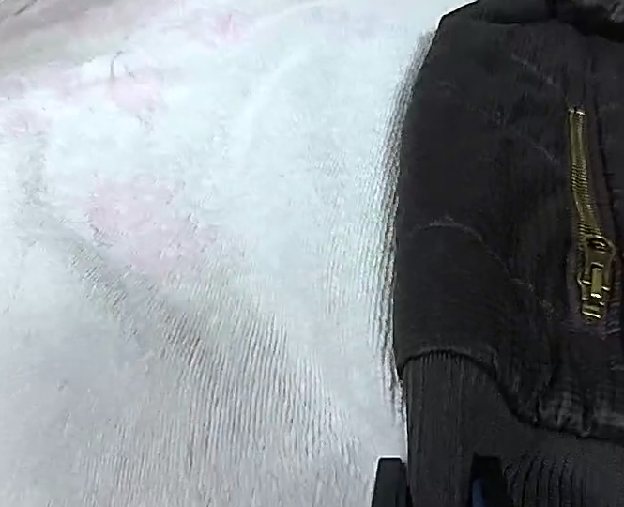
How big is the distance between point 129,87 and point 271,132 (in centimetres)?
9.7

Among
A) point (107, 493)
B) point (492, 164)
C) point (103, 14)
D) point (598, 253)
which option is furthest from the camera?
point (103, 14)

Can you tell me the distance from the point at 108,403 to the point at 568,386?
14.3cm

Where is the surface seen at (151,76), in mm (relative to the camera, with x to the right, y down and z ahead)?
(-92, -99, 303)

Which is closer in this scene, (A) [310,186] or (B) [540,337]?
(B) [540,337]

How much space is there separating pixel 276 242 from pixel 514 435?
4.42 inches

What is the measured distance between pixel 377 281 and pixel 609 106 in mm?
168

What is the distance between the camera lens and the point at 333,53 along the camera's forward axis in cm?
31.4

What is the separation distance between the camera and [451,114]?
9.31 inches

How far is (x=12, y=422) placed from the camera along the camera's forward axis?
171 millimetres

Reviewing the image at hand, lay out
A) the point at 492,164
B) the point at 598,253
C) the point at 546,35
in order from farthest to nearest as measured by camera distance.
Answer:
the point at 546,35 > the point at 492,164 > the point at 598,253

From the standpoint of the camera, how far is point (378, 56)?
0.312 metres

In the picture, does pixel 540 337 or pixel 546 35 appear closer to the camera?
pixel 540 337

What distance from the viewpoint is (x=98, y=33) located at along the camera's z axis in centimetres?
35.2

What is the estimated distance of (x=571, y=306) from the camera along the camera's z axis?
0.169 metres

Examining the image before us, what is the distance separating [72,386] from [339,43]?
0.236 meters

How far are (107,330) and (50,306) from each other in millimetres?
30

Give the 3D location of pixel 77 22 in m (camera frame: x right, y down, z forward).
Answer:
(-0.175, -0.168, 0.370)

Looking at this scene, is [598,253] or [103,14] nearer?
[598,253]

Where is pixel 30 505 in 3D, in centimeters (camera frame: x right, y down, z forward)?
(-9.1, 7.3, 15.2)

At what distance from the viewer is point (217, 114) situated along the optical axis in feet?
0.900

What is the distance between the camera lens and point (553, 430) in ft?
0.484

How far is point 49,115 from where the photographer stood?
28.7cm
